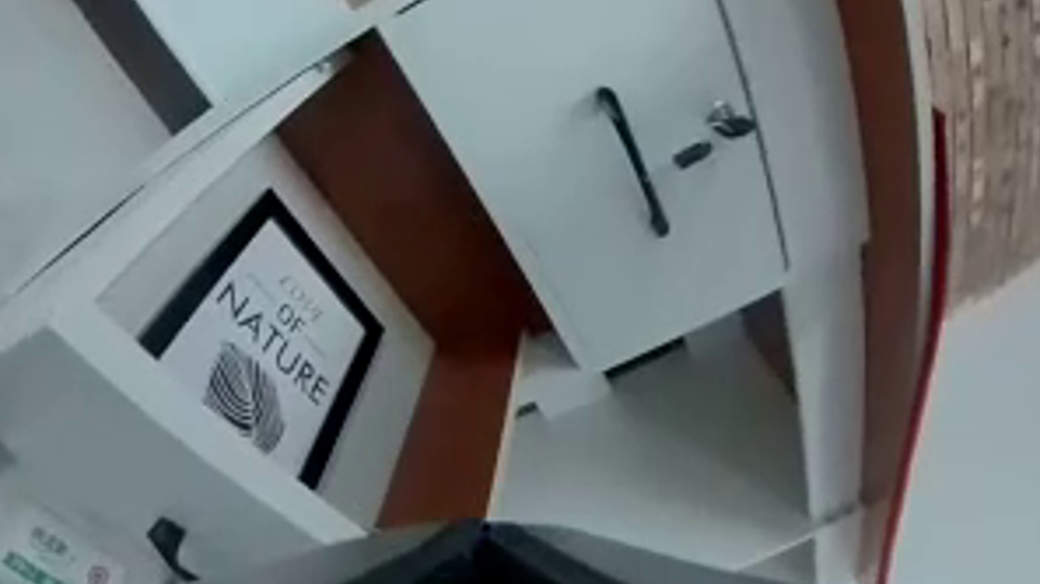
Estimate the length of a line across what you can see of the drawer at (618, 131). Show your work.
True size ≈ 18.1 cm
Edges: (485, 198), (739, 72)
Size in pixels = √((739 − 485)² + (198 − 72)²) = 284 px
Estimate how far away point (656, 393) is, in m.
0.957
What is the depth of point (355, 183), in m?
0.414
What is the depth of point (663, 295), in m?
0.385
